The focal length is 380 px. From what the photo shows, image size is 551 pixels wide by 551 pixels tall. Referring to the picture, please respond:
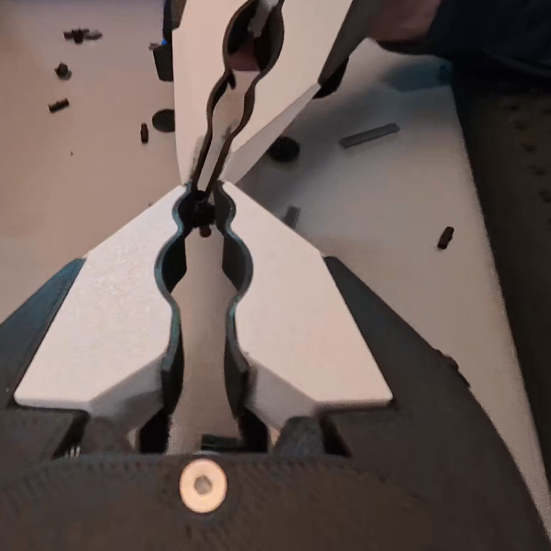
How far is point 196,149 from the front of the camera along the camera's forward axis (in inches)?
5.46

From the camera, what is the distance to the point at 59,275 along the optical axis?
82 millimetres

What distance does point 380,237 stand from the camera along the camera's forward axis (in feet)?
0.840

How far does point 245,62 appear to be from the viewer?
7.88 inches

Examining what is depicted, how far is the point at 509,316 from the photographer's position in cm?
24.6

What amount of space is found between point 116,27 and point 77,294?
0.355 m

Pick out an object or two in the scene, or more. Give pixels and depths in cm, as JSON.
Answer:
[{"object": "pale table", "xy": [10, 164], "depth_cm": 23.1}]

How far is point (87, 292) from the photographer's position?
3.11 inches

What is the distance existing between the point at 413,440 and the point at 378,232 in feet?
0.665

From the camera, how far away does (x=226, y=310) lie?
21.7 cm

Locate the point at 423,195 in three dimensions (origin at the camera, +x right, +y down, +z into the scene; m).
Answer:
(0.097, -0.058, 0.277)

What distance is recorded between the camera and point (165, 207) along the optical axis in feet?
0.356

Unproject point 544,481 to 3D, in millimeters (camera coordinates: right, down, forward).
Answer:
(116, 90, 213)

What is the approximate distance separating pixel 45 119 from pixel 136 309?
26.5 centimetres
